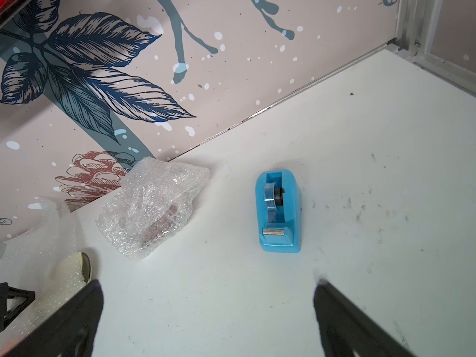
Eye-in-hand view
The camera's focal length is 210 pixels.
Forward distance along the gripper's axis, fingertips to the blue tape dispenser seen at (279, 211)? That'd be 6.6 inches.
I need to center on the blue tape dispenser seen at (279, 211). Shift left or right? Hmm, right.
